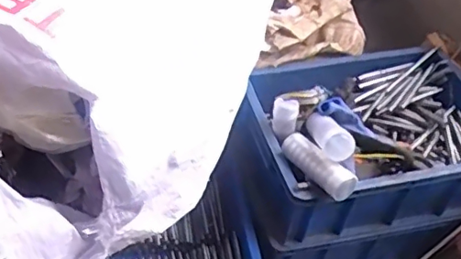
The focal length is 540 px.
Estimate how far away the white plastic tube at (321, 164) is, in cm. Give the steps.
Endpoints: (282, 142), (352, 193)
True span ≈ 12.8 cm
Apparent span = √((352 − 282)² + (193 − 142)²) = 87 px
Distance = focal length × true span / apparent span = 540 × 12.8 / 87 = 79.4 cm
